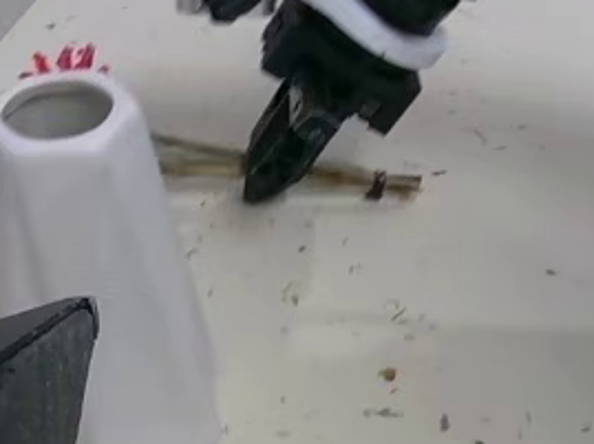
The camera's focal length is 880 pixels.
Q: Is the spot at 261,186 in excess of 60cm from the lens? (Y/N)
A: N
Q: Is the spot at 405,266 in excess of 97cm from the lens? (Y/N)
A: N
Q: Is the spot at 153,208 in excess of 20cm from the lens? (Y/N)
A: Y
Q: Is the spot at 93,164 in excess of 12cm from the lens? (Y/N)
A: Y
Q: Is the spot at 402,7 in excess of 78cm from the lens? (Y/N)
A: N
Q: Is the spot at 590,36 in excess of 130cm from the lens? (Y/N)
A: N
